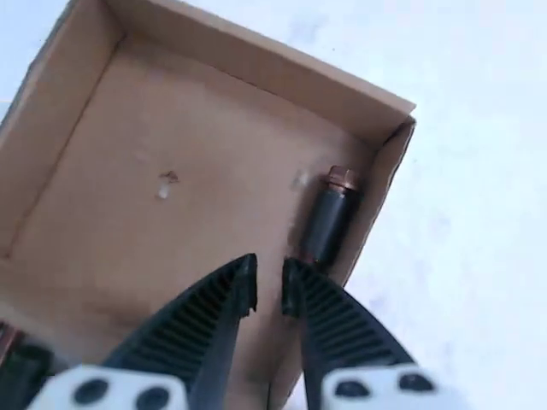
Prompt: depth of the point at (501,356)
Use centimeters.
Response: About 19.6 cm.

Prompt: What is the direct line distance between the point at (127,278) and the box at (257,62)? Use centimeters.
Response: Roughly 12.6 cm.

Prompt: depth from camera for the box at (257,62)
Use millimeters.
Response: Estimated at 186 mm.

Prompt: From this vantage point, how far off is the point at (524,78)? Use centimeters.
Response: Approximately 21.0 cm.

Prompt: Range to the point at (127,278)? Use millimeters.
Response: That's 198 mm.

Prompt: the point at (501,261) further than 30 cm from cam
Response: no

